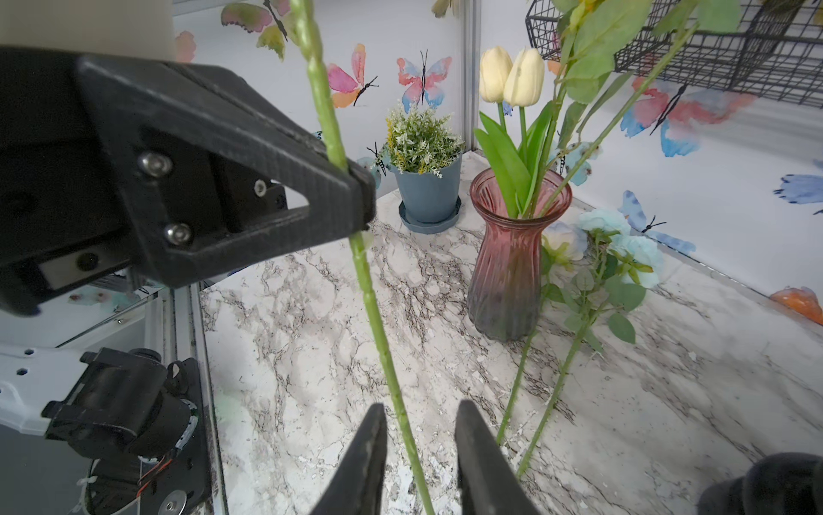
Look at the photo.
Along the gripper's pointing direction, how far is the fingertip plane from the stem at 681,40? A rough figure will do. about 7 in
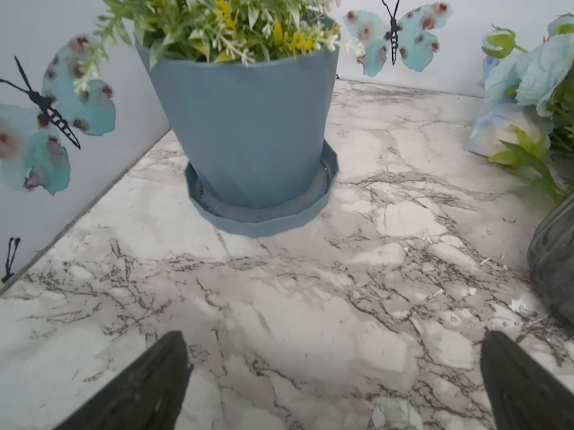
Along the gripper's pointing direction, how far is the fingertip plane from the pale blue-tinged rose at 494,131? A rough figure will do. about 9 in
